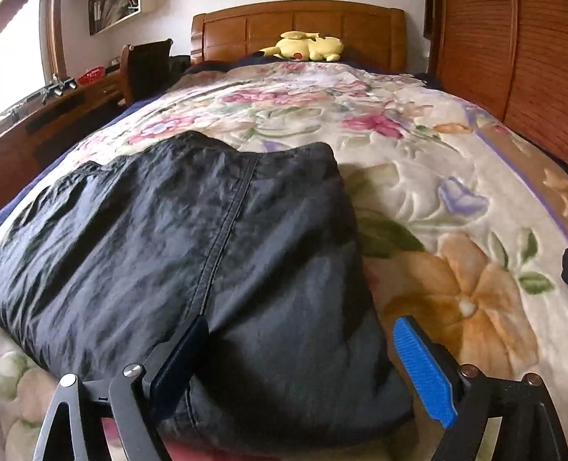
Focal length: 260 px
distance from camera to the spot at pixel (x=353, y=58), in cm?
roughly 142.7 cm
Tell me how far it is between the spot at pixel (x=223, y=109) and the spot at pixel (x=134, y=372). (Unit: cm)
roughly 67.8 cm
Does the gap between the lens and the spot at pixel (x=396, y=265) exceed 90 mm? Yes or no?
yes
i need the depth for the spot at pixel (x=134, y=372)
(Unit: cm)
roughly 6.5 cm
